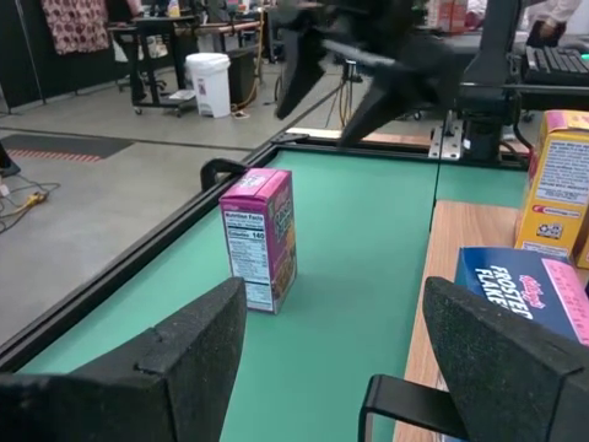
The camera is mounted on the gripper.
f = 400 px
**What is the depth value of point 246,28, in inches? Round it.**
about 139 in

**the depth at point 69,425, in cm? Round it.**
about 4 cm

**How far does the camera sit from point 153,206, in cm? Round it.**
about 211 cm

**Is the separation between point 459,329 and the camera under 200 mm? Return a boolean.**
true

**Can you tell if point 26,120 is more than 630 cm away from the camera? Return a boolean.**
false

